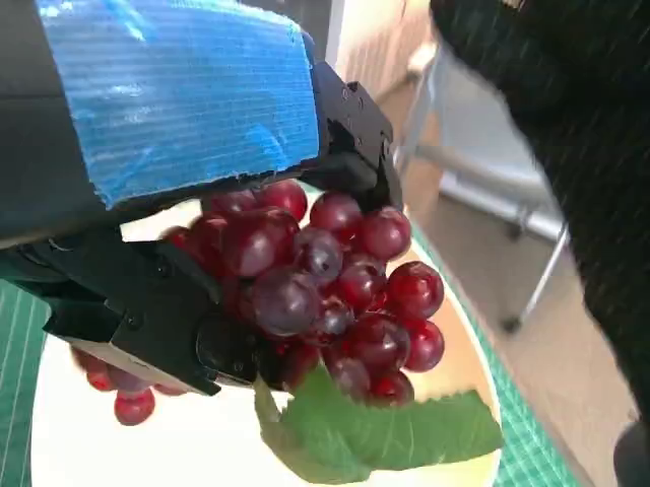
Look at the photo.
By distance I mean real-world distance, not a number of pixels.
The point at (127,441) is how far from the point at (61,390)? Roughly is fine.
approx. 2 inches
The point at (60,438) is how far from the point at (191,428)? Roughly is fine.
approx. 3 inches
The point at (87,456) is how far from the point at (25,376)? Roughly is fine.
approx. 4 inches
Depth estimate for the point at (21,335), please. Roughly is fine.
approx. 10 inches
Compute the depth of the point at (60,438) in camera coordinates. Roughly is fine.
approx. 7 inches
